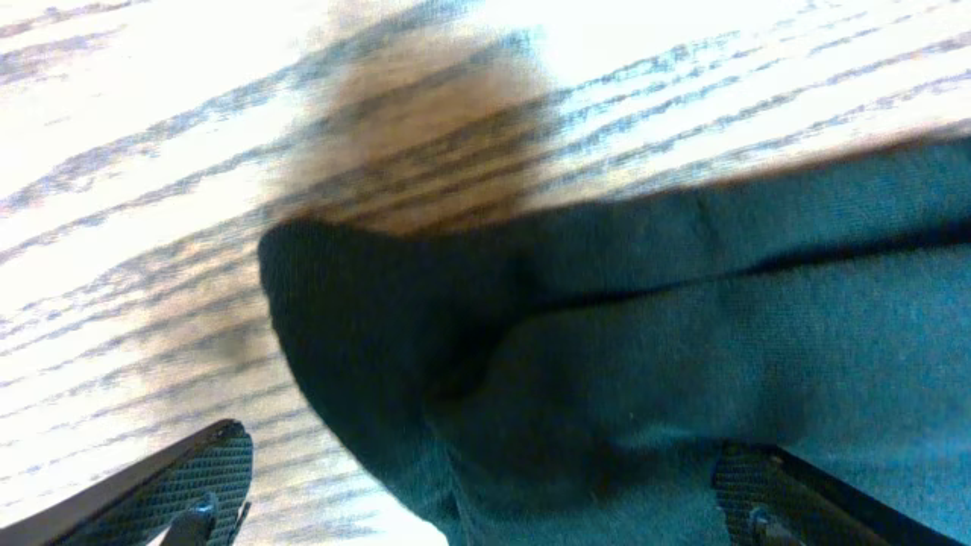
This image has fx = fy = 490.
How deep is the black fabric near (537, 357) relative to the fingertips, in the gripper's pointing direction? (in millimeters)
10
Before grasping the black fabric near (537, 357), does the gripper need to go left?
Nope.
